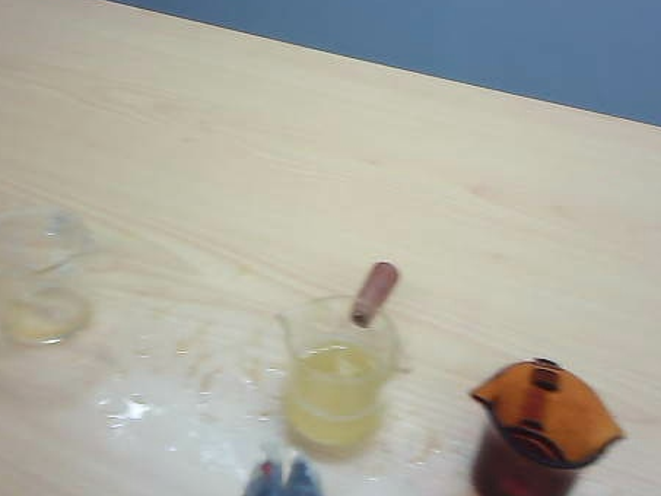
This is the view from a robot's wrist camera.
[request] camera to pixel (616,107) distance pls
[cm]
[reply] Maybe 66.0 cm.
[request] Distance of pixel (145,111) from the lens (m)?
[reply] About 0.614 m from the camera.
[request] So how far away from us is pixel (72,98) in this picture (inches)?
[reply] Around 24.4 in.
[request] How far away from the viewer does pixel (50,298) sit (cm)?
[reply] I'd estimate 43.6 cm.
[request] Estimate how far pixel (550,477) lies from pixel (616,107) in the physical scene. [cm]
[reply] The distance is about 46.8 cm.
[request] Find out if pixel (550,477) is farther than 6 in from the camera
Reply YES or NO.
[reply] YES
